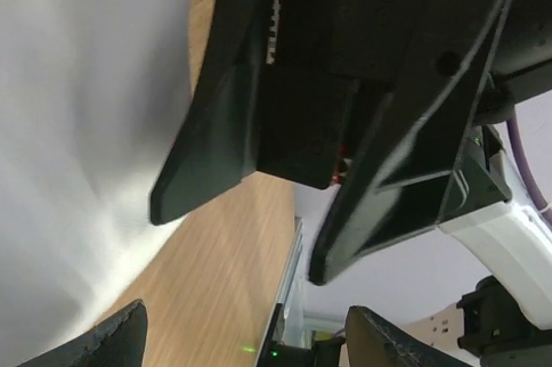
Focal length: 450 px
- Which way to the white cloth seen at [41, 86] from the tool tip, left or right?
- left
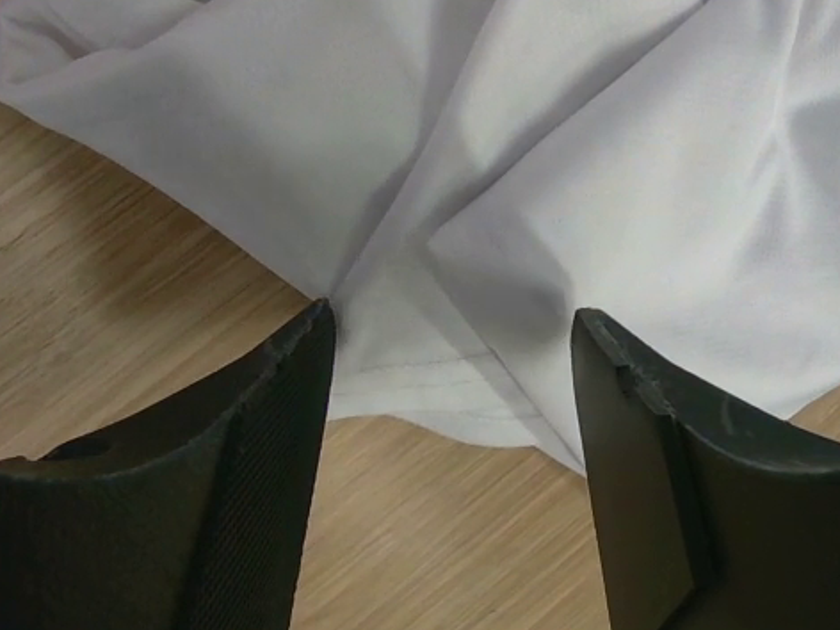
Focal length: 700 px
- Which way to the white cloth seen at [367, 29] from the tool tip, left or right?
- left
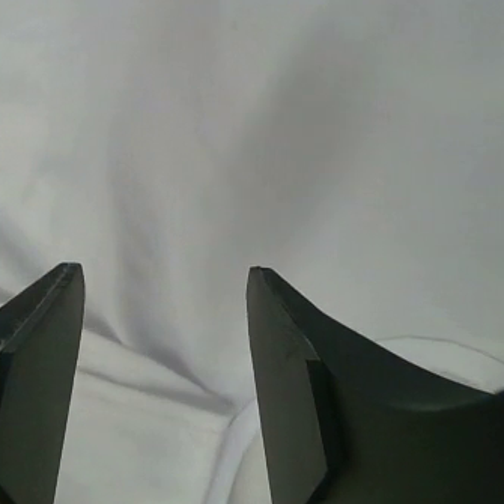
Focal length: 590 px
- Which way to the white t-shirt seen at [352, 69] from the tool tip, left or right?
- right
